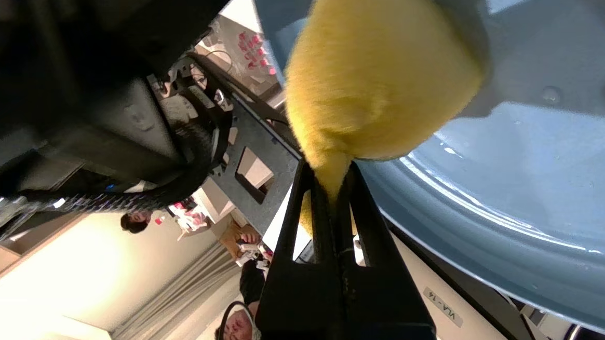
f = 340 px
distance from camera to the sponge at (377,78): 10.2cm
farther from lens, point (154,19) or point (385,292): Point (154,19)
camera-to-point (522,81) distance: 11.4cm
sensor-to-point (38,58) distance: 10.6cm
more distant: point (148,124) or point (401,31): Point (148,124)
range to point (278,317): 7.0cm
